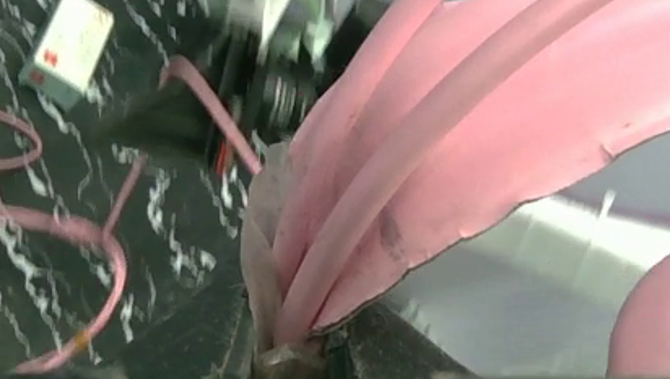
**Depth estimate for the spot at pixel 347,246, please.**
93 millimeters

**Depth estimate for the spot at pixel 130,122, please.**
453 millimeters

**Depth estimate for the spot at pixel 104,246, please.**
639 millimeters

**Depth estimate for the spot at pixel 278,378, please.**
93 millimeters

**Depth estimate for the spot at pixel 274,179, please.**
111 millimeters

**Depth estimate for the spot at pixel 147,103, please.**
456 millimeters

